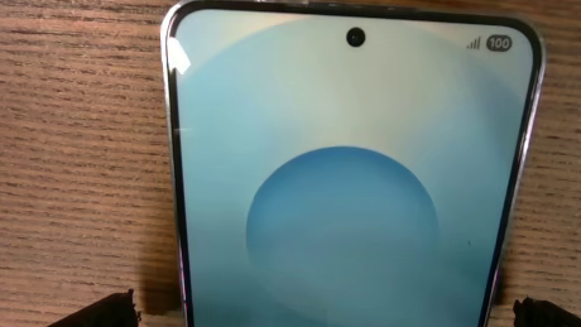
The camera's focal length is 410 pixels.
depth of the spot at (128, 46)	8.8 centimetres
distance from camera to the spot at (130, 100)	9.1 centimetres
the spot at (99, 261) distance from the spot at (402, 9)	9.1 centimetres
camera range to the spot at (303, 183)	8.9 centimetres
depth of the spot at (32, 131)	9.6 centimetres
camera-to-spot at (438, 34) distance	7.8 centimetres
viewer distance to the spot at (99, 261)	10.4 centimetres
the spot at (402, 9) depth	8.0 centimetres
